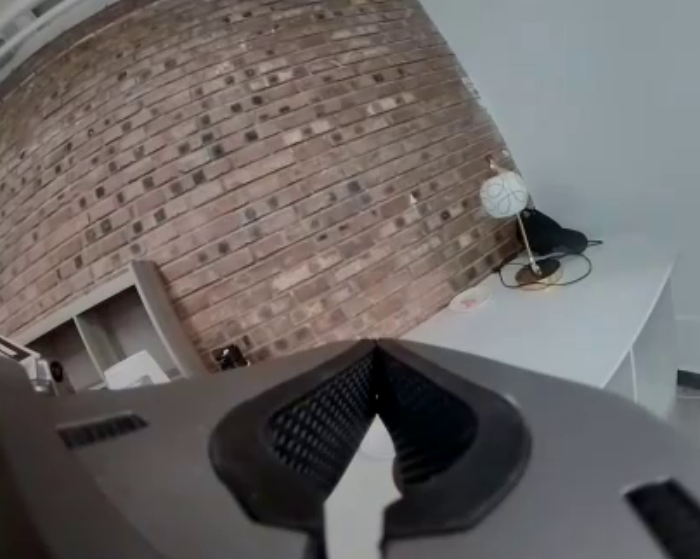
Query: Is point (155,132) more than 0.33 meters from where the picture was taken? Answer yes or no.
Result: yes
Query: Tell me if point (394,210) is beyond 0.6 meters from the camera. Answer yes or no.
Result: yes
Query: I need the actual distance from point (291,32) to point (155,132), not the on-screen one.
Result: about 0.628 meters
Query: When you look at this picture and think about how far things are from the camera, which would you say is nearer, point (543,115) or point (536,196)?
Result: point (543,115)
Query: Answer this for the image: point (291,32) closer to the camera than point (466,96)? Answer yes or no.
Result: yes
Query: Tell me the distance from the camera to point (369,232).
Result: about 0.845 meters
Query: how far between point (543,115) and point (369,232)
Result: about 0.775 meters
